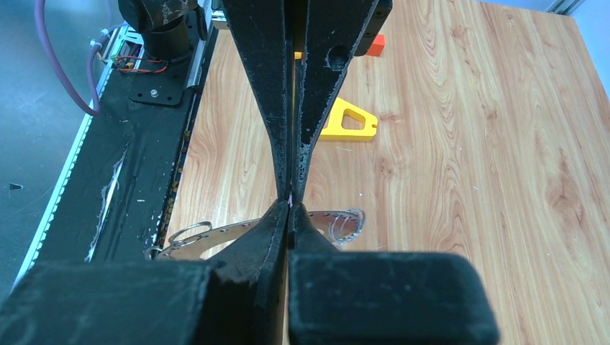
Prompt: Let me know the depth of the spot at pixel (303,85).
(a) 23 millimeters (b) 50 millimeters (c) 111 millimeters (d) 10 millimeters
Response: c

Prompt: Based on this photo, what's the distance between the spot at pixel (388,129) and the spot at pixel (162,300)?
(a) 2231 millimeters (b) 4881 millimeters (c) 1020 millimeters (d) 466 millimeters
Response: d

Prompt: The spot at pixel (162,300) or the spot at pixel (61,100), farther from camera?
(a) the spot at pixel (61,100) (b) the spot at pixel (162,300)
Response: a

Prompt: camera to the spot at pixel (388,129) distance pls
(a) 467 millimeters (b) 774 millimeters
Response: a

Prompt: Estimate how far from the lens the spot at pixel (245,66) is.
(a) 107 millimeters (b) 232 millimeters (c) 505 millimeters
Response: a

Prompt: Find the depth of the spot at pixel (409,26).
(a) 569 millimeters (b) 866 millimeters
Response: a

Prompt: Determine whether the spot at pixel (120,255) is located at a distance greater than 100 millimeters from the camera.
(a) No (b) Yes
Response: b

